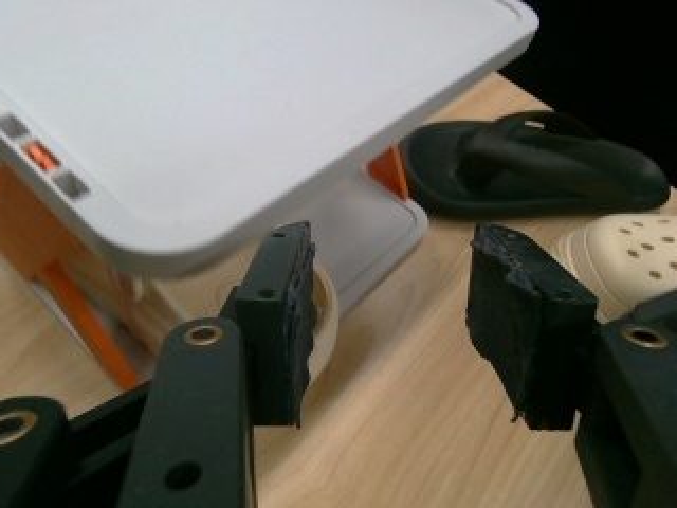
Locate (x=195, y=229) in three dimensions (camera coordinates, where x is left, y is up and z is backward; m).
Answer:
(0.035, 0.006, -0.114)

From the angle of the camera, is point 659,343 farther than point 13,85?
No

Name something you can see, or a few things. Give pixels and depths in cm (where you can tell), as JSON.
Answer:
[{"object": "cream clog", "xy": [322, 318]}, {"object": "white shoe rack", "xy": [216, 96], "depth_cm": 15.0}, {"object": "black sandal", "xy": [534, 168], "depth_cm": 36.3}]

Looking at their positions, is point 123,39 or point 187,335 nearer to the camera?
point 187,335

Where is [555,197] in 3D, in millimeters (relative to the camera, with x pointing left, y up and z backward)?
(-185, 48, -387)

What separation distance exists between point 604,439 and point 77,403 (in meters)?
0.254

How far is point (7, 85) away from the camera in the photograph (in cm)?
13.5

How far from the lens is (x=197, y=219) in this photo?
0.116 meters

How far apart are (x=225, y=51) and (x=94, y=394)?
0.192 m

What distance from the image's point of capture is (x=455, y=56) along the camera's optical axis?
0.647 ft

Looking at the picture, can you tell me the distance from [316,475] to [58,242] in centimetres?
17.2

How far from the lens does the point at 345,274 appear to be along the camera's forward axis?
316mm

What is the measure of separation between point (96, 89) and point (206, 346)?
0.109 m

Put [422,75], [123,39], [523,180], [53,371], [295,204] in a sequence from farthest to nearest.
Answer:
[523,180] > [53,371] > [422,75] > [123,39] > [295,204]

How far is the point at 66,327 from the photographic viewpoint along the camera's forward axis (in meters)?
0.259

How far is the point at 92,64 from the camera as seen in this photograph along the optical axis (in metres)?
0.147

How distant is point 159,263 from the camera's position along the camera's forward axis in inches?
4.37

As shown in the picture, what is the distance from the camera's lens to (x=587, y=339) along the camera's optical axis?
75 millimetres
